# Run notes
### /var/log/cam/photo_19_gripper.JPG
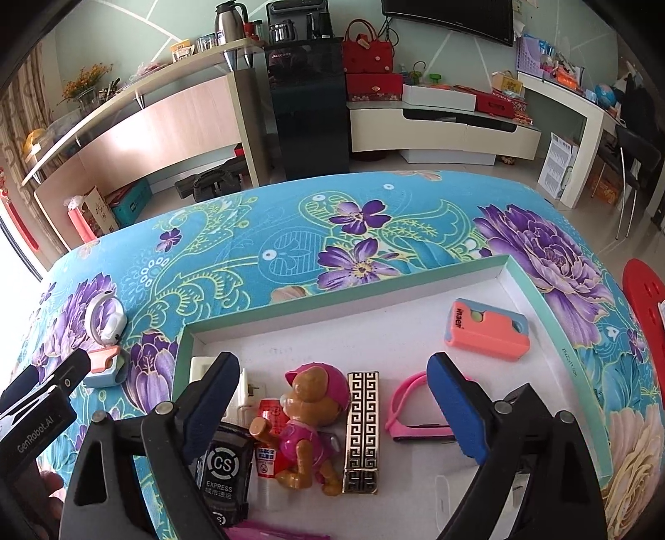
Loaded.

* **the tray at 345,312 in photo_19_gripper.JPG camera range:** 7.9 in
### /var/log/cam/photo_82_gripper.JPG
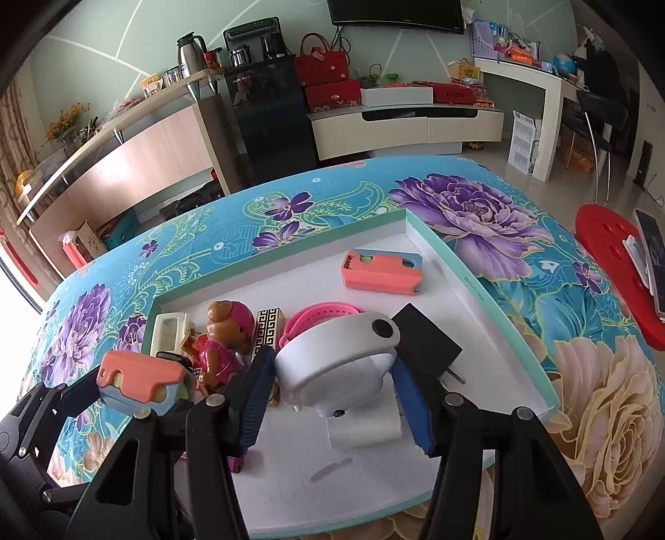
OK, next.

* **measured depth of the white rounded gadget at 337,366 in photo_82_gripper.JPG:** 3.6 in
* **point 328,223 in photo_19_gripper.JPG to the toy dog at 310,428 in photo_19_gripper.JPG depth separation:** 6.2 in
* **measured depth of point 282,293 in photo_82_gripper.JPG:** 9.4 in
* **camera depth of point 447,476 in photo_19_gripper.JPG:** 4.6 in
